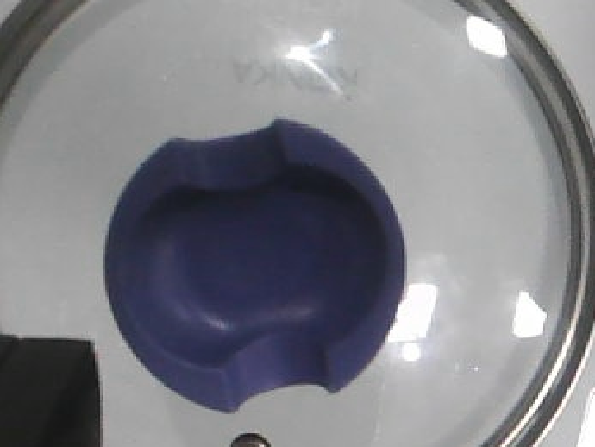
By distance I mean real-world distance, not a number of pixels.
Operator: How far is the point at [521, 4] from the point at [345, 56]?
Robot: About 4.9 centimeters.
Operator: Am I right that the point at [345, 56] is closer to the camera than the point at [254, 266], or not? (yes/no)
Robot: no
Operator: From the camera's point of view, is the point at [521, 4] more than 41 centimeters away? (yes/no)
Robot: no
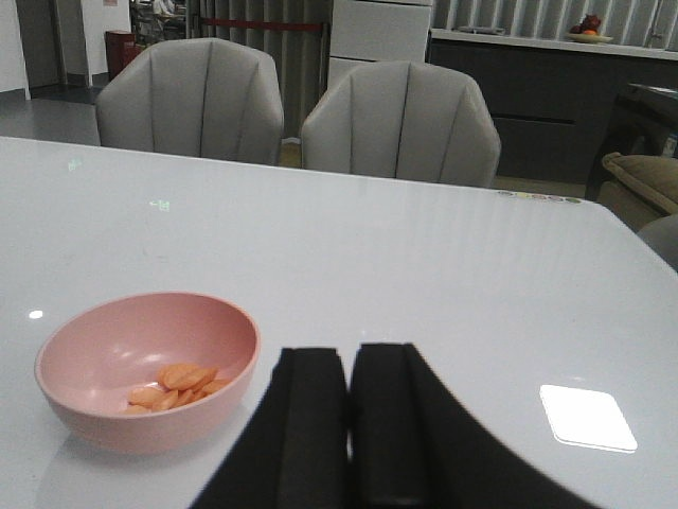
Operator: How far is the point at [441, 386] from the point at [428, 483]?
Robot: About 2.1 centimeters.
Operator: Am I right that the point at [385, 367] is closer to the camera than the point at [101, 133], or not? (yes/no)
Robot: yes
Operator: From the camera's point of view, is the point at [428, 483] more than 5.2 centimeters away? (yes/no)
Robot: yes
